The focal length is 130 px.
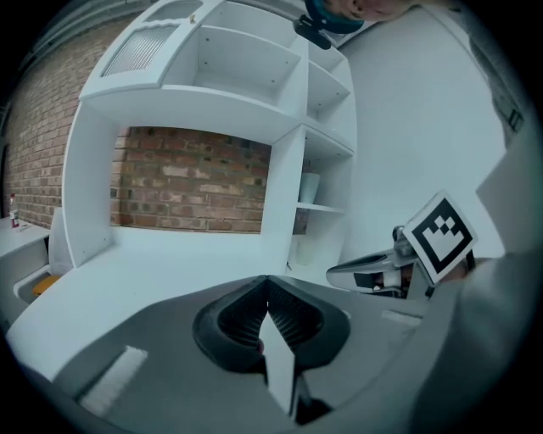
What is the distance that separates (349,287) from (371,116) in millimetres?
1090

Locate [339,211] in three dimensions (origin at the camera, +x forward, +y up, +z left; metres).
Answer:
(0.469, 0.017, -0.271)

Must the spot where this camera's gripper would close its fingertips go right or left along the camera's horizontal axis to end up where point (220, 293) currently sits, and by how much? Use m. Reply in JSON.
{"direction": "left", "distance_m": 0.041}

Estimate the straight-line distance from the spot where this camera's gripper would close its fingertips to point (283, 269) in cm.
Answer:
32.3

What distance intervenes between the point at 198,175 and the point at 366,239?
101.0 centimetres

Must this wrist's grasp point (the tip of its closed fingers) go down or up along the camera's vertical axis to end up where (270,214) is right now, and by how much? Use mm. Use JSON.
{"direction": "up", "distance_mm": 57}

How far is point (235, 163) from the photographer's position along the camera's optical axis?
0.58 metres

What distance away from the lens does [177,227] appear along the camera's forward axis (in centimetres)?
52.0

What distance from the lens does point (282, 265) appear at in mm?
402

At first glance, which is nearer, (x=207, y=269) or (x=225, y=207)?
(x=207, y=269)

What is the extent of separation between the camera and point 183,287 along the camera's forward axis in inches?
10.89

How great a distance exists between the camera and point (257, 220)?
68.0 cm

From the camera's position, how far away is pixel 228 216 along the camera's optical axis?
2.011 ft

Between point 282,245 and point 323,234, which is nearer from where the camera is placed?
point 282,245

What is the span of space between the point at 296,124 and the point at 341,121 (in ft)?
1.10

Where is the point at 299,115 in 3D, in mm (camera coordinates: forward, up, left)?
(326, 305, -87)

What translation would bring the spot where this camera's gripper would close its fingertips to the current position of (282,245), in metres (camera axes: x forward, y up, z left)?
(0.299, -0.043, -0.028)

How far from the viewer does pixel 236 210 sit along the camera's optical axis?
624 mm

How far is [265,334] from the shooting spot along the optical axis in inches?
7.85

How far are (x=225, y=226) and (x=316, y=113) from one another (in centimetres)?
82.8

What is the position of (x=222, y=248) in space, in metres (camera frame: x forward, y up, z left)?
(0.541, -0.148, 0.216)

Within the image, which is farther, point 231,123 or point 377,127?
point 377,127

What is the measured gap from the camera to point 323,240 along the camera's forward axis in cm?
59.1

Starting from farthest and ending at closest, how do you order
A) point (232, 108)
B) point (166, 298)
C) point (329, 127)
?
point (329, 127)
point (232, 108)
point (166, 298)

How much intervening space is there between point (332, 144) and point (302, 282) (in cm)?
48.7

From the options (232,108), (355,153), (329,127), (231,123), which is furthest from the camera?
(329,127)

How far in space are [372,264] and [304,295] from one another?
0.13m
